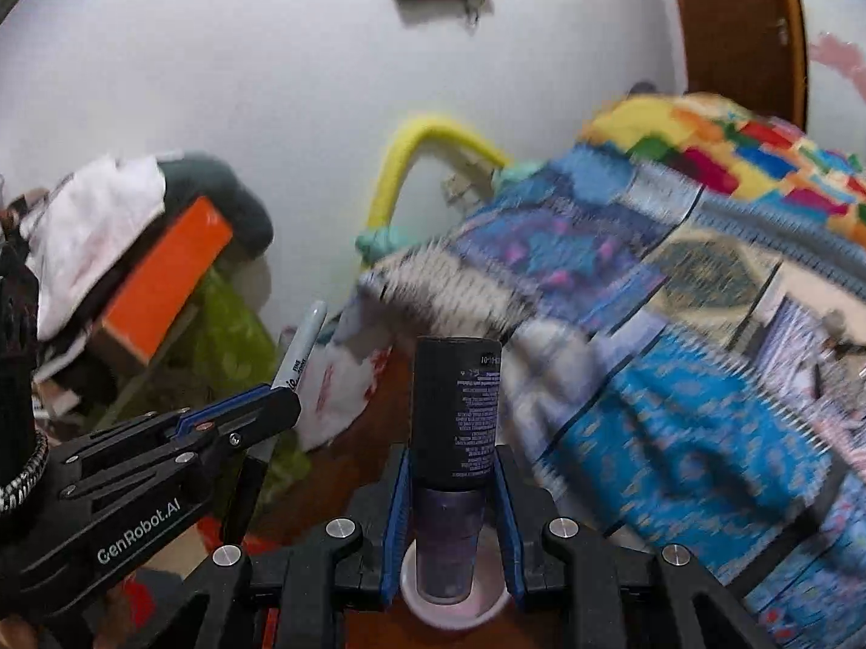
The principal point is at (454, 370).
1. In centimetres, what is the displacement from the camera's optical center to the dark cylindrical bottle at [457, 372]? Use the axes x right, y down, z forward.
[0.4, 0.2, 10.3]
